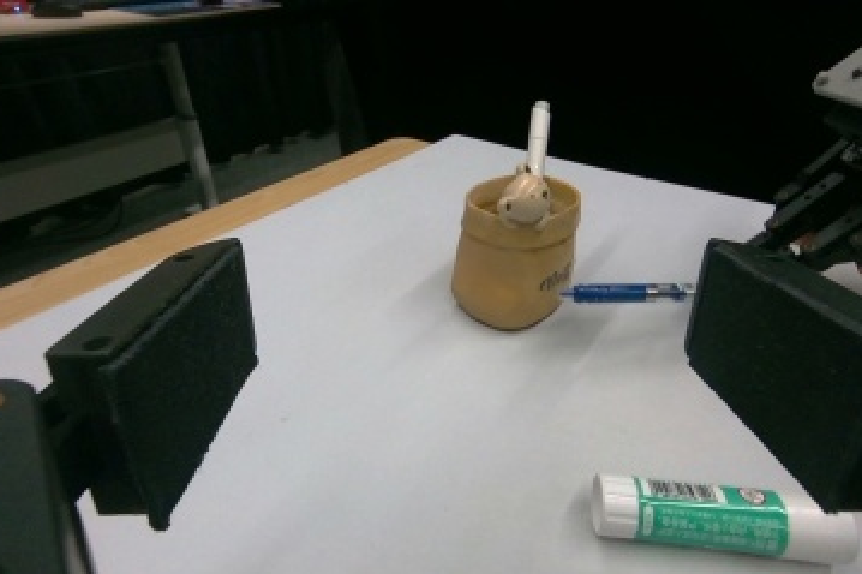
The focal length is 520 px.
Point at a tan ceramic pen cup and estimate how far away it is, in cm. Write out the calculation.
Position in the image: (515, 260)
Edges: (459, 244), (573, 259)
Size in pixels = √((573 - 459)² + (259 - 244)²) = 115 px
Real size ≈ 7.3 cm
Distance from the camera = focal length · real size / size in pixels = 520 · 7.3 / 115 = 33.0 cm
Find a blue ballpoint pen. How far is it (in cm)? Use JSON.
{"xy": [584, 294], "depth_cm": 31.1}
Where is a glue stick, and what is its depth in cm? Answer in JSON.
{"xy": [755, 522], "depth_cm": 20.1}
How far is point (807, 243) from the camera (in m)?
0.32
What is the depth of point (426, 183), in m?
0.55
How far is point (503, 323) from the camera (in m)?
0.33
